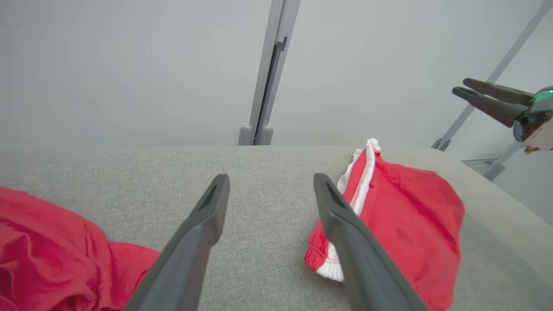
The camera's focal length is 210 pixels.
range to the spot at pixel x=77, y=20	38.3 centimeters.
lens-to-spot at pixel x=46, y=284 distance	12.2 centimeters.
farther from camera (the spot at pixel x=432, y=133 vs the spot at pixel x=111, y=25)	The spot at pixel x=432, y=133.
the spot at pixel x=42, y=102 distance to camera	44.6 centimeters.
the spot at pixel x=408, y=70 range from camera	74.1 centimeters.
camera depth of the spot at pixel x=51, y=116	47.0 centimeters.
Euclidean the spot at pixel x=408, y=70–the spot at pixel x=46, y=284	95.8 centimeters.
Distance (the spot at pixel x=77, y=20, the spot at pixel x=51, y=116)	23.4 centimeters.
